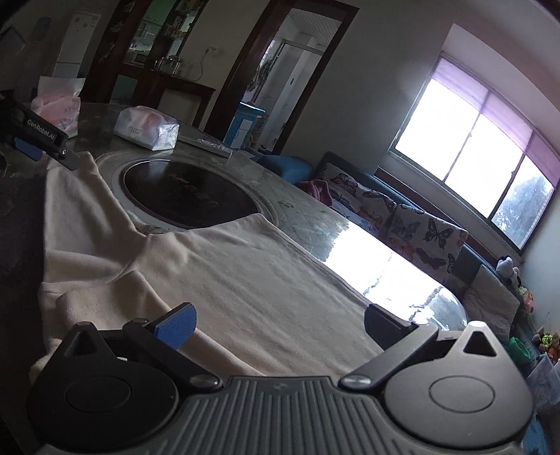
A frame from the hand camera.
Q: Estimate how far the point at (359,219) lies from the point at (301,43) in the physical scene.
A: ~141.0 in
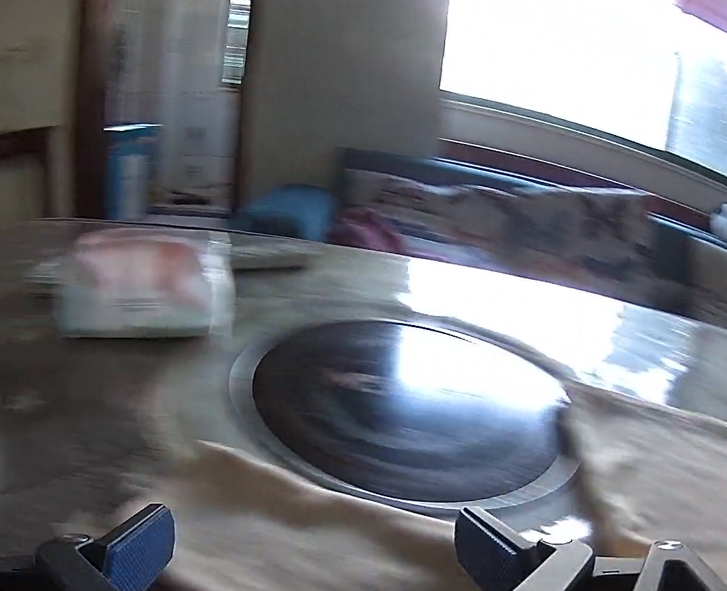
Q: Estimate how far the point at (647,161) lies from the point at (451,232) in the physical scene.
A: ~61.6 in
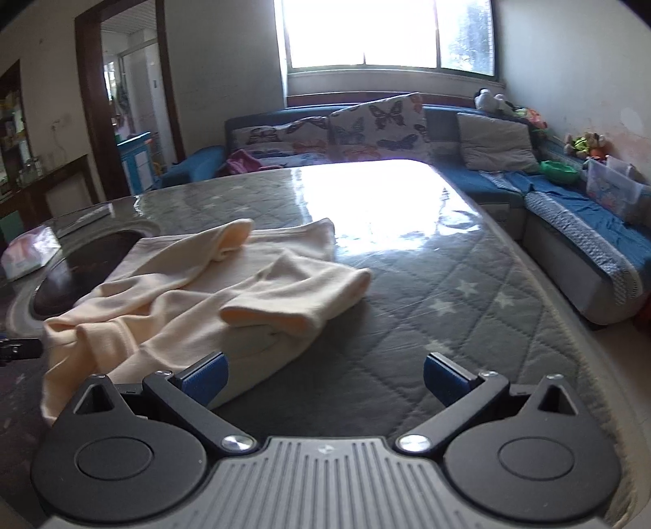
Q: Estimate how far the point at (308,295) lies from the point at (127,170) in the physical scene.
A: ~127.3 in
